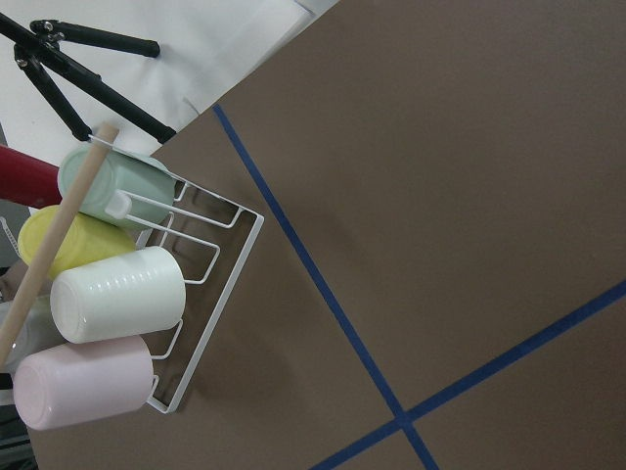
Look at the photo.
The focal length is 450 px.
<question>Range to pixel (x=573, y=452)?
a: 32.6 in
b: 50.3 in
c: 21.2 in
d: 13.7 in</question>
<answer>d</answer>
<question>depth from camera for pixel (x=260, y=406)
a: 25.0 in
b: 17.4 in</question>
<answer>b</answer>
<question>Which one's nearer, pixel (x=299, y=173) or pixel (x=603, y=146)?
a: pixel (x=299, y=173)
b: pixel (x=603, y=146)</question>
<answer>b</answer>
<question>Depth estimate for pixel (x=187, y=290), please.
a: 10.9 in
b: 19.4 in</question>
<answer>b</answer>
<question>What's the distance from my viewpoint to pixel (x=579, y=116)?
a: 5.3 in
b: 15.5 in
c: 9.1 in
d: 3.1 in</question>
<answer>b</answer>
